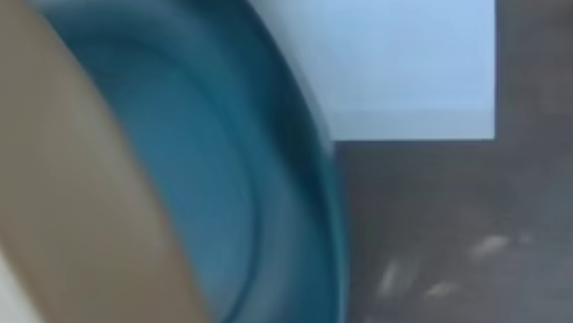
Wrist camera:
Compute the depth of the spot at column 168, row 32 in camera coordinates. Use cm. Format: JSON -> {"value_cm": 21.8}
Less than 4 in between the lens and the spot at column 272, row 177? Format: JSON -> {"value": false}
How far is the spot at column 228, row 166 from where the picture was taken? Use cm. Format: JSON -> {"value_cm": 22.0}
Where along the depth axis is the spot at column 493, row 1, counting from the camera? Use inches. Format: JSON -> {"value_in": 7.0}
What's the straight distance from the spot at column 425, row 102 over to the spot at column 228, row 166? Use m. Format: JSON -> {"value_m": 0.067}
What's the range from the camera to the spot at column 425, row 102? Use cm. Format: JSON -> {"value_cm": 18.9}
